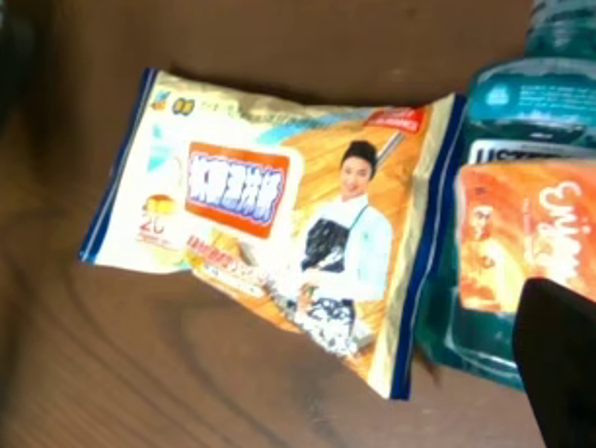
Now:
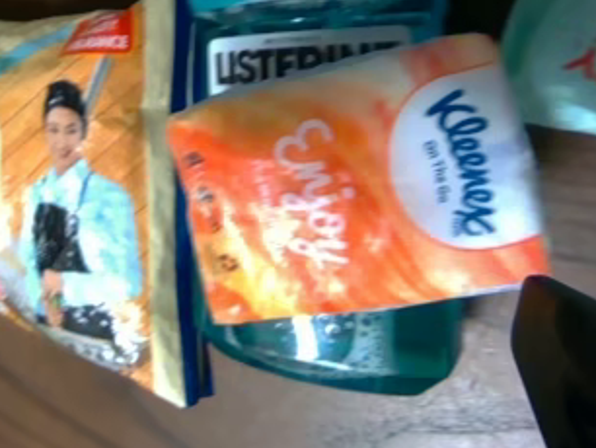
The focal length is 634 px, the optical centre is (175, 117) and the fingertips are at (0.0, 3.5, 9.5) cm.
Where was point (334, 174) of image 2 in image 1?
[578, 216]
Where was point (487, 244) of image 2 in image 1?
out of view
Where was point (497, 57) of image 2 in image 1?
out of view
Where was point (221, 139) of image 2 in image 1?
[502, 181]
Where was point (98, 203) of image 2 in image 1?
[367, 227]
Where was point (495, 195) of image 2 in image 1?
out of view
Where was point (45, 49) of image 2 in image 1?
[349, 120]
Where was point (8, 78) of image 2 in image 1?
[318, 133]
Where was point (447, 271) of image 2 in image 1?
out of view
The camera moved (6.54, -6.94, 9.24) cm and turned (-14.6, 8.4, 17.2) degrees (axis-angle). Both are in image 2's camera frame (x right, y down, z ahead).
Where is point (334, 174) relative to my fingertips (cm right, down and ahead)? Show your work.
Match in image 1: (578, 216)
Lens distortion: small
Without the rotation = (578, 216) rotated by (14.6, -8.4, -17.2) degrees = (451, -49)
Parallax in y = -49 - 174 = -223 px
Pixels from centre = -49 - 117 = -166 px
Depth = (focal length * move down - pixels from centre * move ahead) / parallax = (634 * (-6.94) - (-166) * 9.24) / (-223) = (-4399.96 - (-1533.84)) / (-223) = -2866.12 / (-223) = 12.9 cm
Right of the camera = (x - centre x) * depth / focal length = (334 - 175) * 12.9 / 634 = 3.2 cm
Down from the camera = (y - centre y) * depth / focal length = (174 - 117) * 12.9 / 634 = 1.2 cm
Offset = (right, down, depth) - fingertips = (3.2, 1.2, 12.9) - (0.0, 3.5, 9.5) = (3.2, -2.3, 3.4) cm
If I closed now, would that point be between the fingertips? no
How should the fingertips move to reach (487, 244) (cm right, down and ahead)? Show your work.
Match in image 1: out of view, so can't triangulate
Estimated depth ~ 12.6 cm
Right of the camera = (x - centre x) * depth / focal length = (487 - 175) * 12.6 / 634 = 6.2 cm
Down from the camera = (y - centre y) * depth / focal length = (244 - 117) * 12.6 / 634 = 2.5 cm
Offset = (right, down, depth) - fingertips = (6.2, 2.5, 12.6) - (0.0, 3.5, 9.5) = (6.2, -1.0, 3.1) cm
If I closed now, would that point be between the fingertips? no
